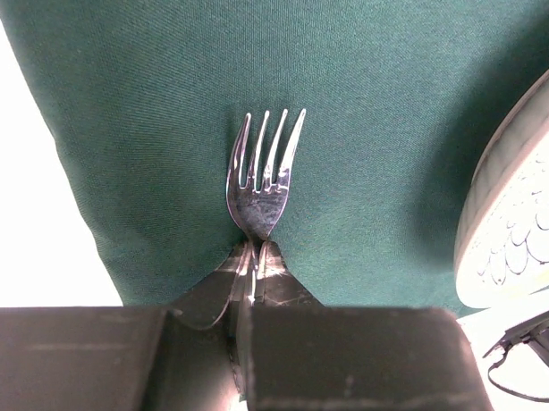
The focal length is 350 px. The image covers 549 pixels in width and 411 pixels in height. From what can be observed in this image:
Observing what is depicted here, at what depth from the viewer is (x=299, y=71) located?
4.14 inches

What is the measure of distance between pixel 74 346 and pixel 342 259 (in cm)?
16.5

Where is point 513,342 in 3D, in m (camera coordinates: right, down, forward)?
(0.367, 0.211, 0.536)

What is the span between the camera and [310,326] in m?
0.03

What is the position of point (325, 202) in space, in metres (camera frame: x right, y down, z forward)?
(0.021, -0.001, 0.149)

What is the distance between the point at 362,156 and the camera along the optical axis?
0.14 meters

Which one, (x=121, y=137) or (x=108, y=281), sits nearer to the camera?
(x=121, y=137)

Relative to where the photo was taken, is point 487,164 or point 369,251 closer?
point 487,164

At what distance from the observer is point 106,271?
0.429 feet

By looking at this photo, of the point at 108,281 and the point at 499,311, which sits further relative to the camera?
the point at 499,311

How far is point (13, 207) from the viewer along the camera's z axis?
0.10 metres

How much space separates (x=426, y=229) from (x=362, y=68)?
118 millimetres

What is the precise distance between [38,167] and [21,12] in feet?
0.13

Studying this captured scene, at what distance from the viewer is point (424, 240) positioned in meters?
0.21

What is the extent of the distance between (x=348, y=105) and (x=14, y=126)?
0.10 m

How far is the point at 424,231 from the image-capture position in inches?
7.88

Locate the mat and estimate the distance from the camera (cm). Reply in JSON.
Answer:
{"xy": [367, 98], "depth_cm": 12.2}

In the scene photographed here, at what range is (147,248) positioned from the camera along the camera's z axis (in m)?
0.13
